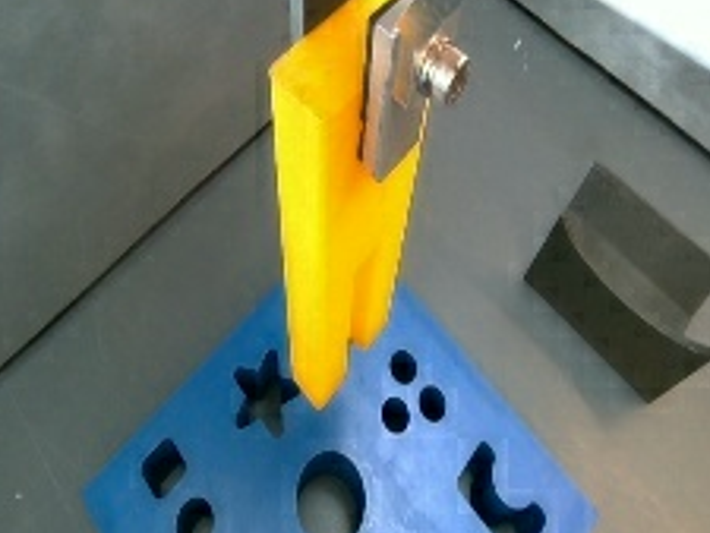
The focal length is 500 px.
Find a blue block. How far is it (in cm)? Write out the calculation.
Location: (462, 506)
Endpoints: (124, 450), (544, 450)
Span in the image = 544 − 124 = 420 px
True span ≈ 27.0 cm
Distance = focal length × true span ÷ span in the image = 500 × 27.0 ÷ 420 = 32.1 cm
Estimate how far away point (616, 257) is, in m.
0.44
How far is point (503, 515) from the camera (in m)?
0.32
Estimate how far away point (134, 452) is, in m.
0.31
